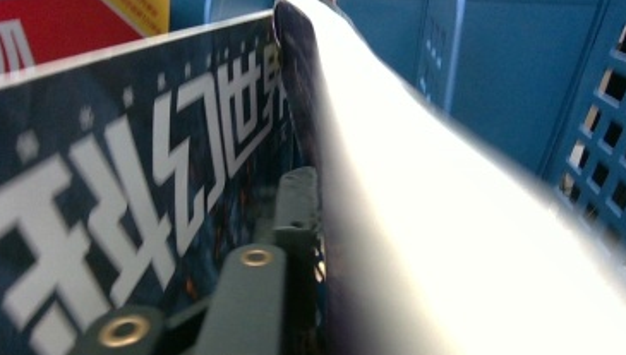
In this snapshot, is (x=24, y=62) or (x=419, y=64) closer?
(x=24, y=62)

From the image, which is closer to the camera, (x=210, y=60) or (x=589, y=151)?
(x=210, y=60)

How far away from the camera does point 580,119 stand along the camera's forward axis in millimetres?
189

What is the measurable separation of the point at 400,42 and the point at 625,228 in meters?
0.13

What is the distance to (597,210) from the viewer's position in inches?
6.69

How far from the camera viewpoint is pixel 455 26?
0.384 feet

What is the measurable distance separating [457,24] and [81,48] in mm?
153

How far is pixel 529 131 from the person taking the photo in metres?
0.21

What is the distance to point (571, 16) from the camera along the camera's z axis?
182 mm

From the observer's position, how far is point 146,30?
0.18m

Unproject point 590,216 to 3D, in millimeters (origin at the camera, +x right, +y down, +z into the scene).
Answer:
(130, 18, 175)

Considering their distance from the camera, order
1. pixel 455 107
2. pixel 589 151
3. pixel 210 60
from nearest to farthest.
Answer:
pixel 210 60
pixel 589 151
pixel 455 107

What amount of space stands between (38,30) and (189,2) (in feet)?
0.28

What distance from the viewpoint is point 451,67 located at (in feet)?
0.39

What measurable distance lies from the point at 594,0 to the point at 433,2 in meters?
0.08

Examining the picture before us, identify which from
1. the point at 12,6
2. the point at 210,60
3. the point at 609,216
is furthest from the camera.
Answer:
the point at 609,216

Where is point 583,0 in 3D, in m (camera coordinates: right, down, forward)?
(0.130, -0.085, 0.179)

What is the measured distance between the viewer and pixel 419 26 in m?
0.19

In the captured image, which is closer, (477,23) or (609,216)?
(609,216)

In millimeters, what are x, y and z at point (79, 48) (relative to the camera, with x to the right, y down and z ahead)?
(-102, -56, 159)

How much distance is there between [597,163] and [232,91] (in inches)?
6.60

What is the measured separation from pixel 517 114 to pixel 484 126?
1.8cm

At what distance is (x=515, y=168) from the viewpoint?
0.730ft
